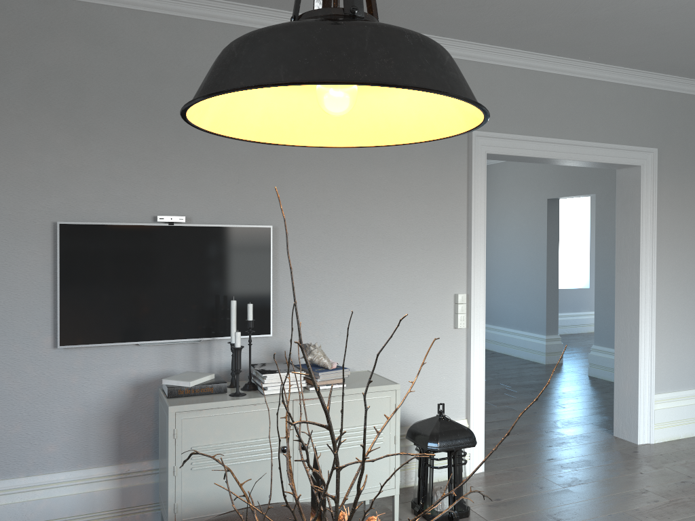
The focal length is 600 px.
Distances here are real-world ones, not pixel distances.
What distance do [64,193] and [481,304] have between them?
2.51 metres

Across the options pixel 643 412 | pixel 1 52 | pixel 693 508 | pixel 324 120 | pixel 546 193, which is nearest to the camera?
pixel 324 120

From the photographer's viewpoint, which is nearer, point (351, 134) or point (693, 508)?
point (351, 134)

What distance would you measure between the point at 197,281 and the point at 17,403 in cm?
101

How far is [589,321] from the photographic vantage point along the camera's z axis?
34.1 ft

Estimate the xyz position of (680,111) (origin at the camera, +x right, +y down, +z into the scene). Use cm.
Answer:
(255, -111, 461)

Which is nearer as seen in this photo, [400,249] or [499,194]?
[400,249]

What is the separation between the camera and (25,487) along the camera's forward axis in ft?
9.35

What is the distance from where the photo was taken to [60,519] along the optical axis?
290cm

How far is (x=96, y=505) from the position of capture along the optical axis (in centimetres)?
296

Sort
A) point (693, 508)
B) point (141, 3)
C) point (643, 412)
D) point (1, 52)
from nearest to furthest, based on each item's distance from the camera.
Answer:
point (1, 52) → point (141, 3) → point (693, 508) → point (643, 412)

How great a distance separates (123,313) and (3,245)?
63 cm

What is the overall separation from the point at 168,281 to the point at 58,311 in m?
0.53

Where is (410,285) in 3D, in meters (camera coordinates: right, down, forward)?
(0.39, 0.18, 3.69)

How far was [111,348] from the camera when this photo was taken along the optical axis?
3.02 m

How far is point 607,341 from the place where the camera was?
669cm

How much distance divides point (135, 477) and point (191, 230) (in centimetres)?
129

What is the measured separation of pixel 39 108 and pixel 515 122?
9.26ft

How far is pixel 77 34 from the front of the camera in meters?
2.93

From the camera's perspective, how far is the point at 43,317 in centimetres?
289

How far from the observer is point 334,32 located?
81cm

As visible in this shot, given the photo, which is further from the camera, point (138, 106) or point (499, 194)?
point (499, 194)

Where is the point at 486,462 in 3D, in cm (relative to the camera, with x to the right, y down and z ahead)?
(95, 140, 409)
